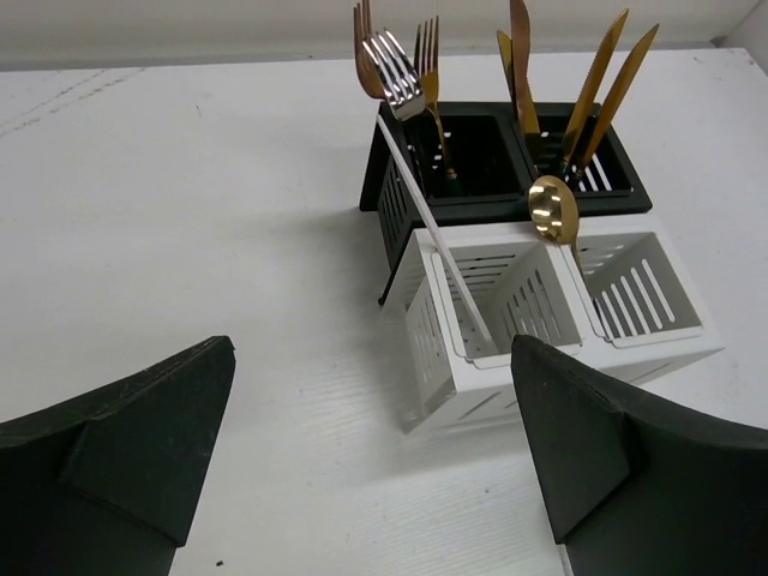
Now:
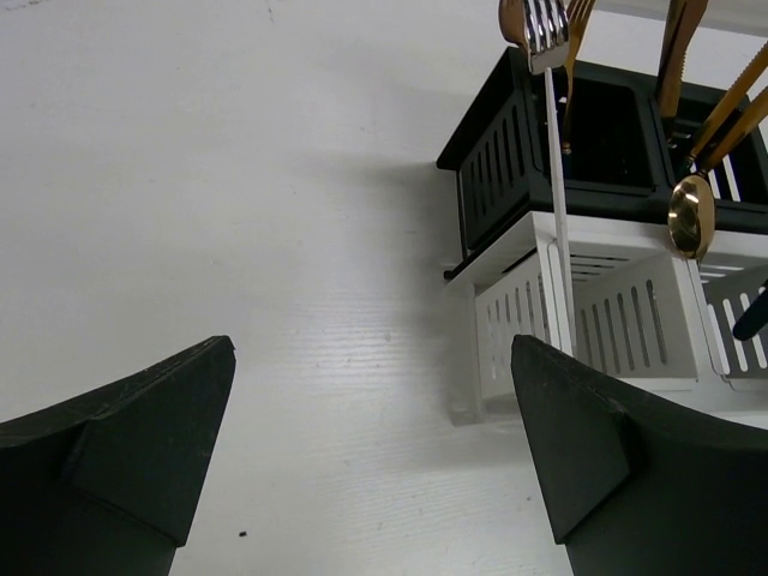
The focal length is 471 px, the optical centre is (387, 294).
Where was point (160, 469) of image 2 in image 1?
on the gripper
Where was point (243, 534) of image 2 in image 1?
[219, 564]
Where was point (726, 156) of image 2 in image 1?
[594, 155]
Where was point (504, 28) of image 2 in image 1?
[368, 90]
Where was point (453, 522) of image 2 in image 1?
[417, 523]
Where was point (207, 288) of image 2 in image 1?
[165, 349]
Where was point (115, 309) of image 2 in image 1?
[86, 379]
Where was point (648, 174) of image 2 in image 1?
[517, 182]
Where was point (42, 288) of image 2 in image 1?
[20, 372]
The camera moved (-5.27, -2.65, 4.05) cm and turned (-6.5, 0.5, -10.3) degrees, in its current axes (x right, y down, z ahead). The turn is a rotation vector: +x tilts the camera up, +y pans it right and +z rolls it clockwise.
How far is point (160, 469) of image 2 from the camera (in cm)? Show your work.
Match in image 1: it moves with the camera, so can't triangulate
Depth ≈ 10.3 cm
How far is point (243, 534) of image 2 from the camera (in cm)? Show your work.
Match in image 1: (219, 564)
Lens distortion: small
With the camera's turn undone = (219, 564) rotated by (6.5, -0.5, 10.3) degrees = (184, 466)
Disparity in y = 466 − 534 = -68 px
Pixels from centre = 466 − 294 = 172 px
Depth = (focal length × move down − pixels from centre × move ahead) / disparity = (471 × (-2.65) − 172 × 4.05) / (-68) = (-1248.15 − 696.6) / (-68) = -1944.75 / (-68) = 28.6 cm
